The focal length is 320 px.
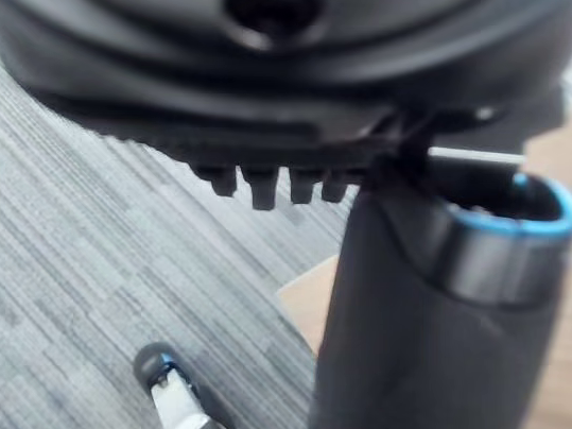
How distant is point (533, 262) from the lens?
0.133 ft

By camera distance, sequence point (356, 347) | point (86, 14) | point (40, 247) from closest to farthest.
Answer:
1. point (86, 14)
2. point (356, 347)
3. point (40, 247)

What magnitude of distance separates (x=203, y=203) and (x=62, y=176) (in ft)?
0.71

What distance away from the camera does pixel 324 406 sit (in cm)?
7.0

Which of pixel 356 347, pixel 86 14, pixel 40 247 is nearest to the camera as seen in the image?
pixel 86 14

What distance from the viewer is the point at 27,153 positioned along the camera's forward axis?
1.652 feet

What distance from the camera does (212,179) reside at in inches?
4.10

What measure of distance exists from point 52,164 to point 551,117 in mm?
616

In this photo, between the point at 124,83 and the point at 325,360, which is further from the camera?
the point at 325,360

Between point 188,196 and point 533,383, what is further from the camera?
point 188,196

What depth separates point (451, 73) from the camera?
42 millimetres

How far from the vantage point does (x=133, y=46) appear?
1.55 inches

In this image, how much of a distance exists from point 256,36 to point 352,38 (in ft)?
0.04

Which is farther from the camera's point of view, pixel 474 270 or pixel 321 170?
pixel 321 170

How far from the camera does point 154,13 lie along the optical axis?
0.04 m

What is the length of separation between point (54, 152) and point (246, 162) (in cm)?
58.3

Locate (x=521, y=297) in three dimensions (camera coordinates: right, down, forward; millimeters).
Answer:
(32, 11, 42)

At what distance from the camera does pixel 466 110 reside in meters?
0.05

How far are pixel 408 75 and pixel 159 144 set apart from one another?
0.132 feet

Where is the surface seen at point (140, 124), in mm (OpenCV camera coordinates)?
(-21, -13, 46)

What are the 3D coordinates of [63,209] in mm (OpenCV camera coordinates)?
(-339, -6, 490)

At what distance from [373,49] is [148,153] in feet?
1.90

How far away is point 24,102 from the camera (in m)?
0.53
